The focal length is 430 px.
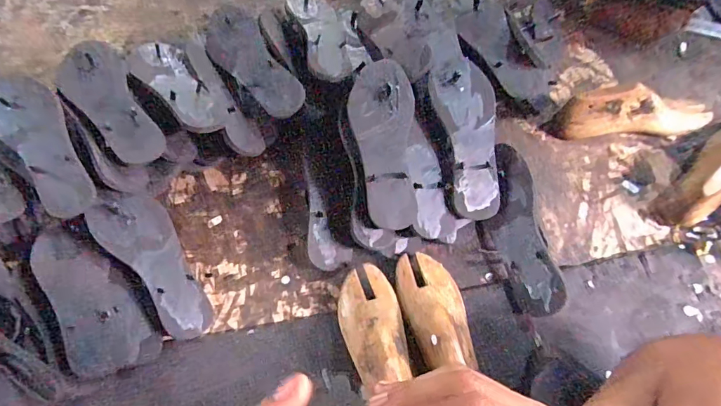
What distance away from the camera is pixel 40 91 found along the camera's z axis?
61.5cm

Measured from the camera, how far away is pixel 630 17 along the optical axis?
0.81m

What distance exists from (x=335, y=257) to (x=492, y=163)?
256 mm

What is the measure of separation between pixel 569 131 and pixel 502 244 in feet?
0.74

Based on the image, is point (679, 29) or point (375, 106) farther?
point (679, 29)

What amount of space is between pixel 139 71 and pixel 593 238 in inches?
28.13

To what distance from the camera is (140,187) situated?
60.6cm

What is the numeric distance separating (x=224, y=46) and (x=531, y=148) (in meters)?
0.52

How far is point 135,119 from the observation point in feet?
2.03

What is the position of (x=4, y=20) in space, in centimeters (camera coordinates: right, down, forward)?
(-74.4, -38.0, 90.8)

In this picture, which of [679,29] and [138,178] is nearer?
[138,178]

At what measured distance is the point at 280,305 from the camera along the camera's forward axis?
0.61m

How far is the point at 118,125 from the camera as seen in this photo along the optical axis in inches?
23.80

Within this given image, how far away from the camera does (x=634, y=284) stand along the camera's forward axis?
581mm

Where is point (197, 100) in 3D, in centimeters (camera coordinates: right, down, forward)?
(-23.7, -14.8, 63.0)

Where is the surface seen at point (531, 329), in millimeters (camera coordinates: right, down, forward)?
(216, 160, 542)

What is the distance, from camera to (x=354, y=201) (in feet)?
1.96

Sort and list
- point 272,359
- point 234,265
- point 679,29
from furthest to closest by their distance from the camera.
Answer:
point 679,29 → point 234,265 → point 272,359

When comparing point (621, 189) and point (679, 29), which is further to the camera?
point (679, 29)

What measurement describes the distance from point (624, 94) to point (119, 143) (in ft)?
2.40

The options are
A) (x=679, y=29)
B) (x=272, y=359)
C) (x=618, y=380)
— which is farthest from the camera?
(x=679, y=29)

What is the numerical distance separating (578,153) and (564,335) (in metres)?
0.30

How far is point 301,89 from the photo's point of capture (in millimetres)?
648
